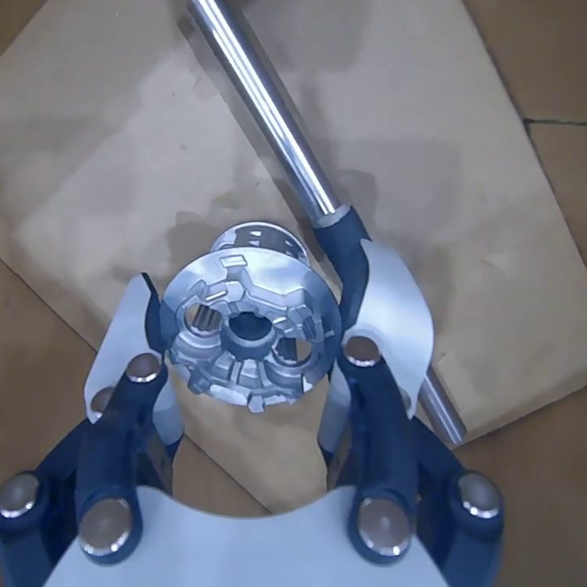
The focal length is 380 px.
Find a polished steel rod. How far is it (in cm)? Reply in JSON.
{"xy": [260, 101], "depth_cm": 13.1}
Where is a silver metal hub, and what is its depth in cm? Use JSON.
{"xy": [252, 326], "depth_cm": 12.3}
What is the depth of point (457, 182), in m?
0.151
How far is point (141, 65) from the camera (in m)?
0.138
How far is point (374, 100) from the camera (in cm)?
14.0
